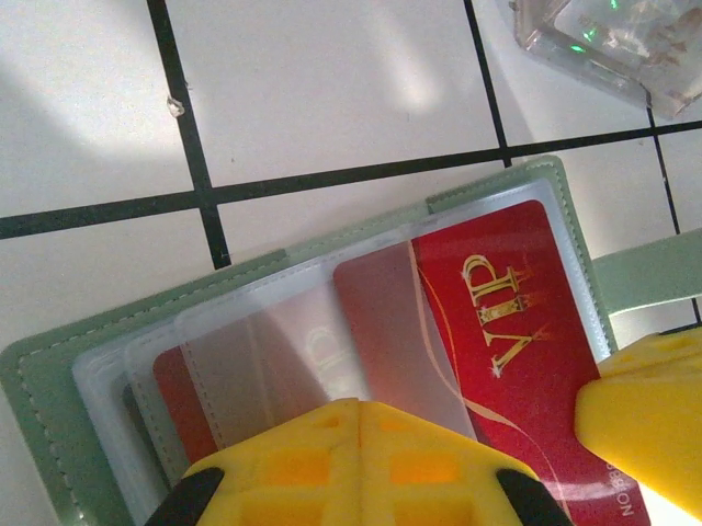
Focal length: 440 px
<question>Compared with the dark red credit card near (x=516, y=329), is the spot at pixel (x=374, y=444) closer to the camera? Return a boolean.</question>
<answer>true</answer>
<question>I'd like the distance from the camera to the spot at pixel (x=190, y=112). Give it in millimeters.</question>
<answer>97 mm</answer>
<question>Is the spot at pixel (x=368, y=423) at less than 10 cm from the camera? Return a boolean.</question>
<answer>true</answer>
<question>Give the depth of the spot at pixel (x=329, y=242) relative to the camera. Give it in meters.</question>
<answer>0.110 m</answer>
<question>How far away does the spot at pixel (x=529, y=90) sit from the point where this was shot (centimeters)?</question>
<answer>15.4 cm</answer>
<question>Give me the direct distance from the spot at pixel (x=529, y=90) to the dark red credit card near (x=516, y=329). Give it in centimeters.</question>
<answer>9.7 cm</answer>
